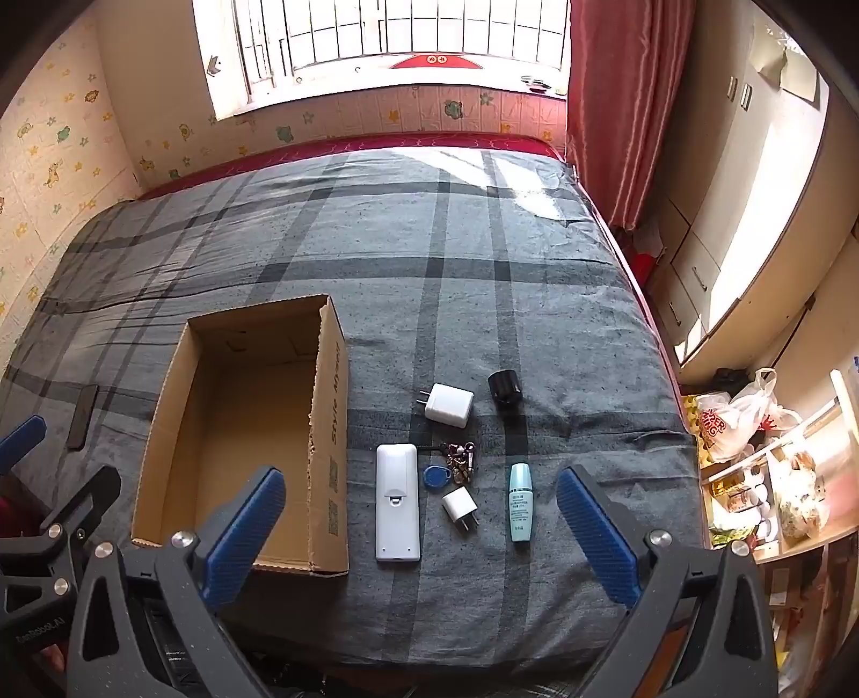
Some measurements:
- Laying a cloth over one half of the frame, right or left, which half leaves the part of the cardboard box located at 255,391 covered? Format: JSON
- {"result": "left"}
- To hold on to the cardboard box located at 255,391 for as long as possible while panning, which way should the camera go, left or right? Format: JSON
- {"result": "left"}
